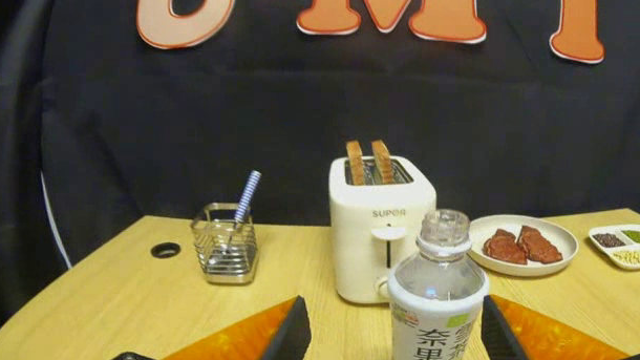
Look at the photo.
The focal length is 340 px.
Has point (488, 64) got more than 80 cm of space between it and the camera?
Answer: no
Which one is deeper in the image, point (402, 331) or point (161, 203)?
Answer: point (161, 203)
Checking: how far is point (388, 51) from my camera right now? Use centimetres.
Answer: roughly 55.4 cm
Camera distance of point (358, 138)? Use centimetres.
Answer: roughly 60.9 cm
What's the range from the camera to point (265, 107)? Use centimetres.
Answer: roughly 61.3 cm
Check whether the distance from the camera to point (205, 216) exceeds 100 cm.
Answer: no
